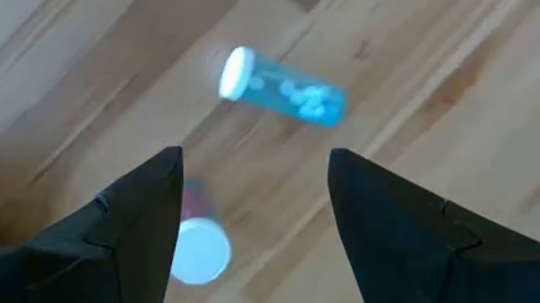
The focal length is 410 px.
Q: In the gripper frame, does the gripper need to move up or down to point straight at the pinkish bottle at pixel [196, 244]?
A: down
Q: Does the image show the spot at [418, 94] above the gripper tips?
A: yes
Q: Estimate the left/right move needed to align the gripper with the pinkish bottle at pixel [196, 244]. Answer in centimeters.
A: 2.3 centimeters left
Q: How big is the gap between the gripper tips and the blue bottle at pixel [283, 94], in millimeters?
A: 116 millimeters
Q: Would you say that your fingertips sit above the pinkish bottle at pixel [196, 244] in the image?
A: yes
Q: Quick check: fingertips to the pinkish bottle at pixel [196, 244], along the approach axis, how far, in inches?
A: 1.9 inches
